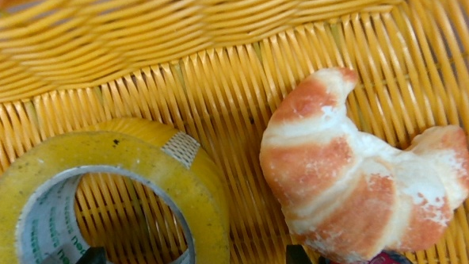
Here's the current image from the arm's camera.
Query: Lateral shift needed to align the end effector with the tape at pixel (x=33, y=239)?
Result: Looks like 78 millimetres left.
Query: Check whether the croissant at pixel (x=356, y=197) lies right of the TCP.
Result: Yes.
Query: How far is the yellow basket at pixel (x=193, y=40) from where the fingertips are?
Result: Estimated at 110 millimetres.
